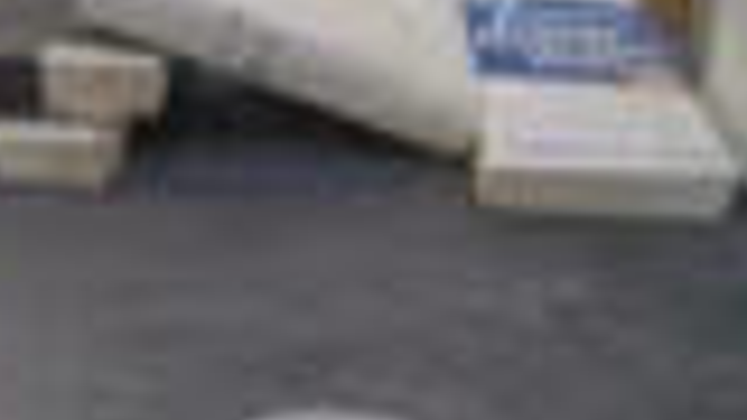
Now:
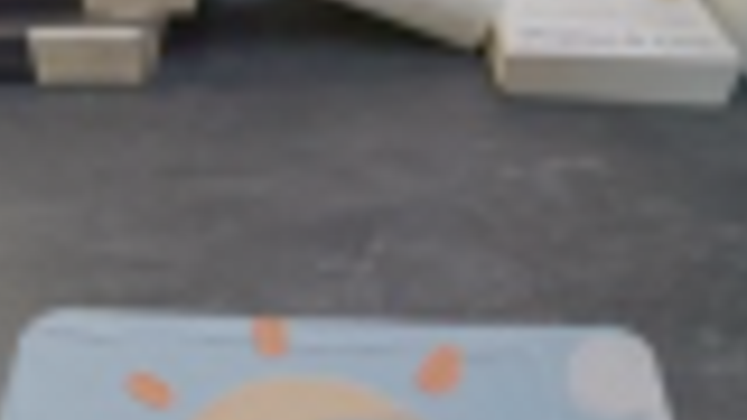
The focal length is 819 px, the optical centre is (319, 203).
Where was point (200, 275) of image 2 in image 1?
[151, 409]
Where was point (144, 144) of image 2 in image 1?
[101, 256]
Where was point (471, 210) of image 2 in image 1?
[442, 342]
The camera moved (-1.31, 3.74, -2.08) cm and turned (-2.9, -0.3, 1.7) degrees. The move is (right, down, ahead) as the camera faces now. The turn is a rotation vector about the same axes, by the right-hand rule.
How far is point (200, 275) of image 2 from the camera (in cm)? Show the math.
Match in image 1: (151, 409)
Lens distortion: too large to triangulate
Depth ≈ 33.6 cm
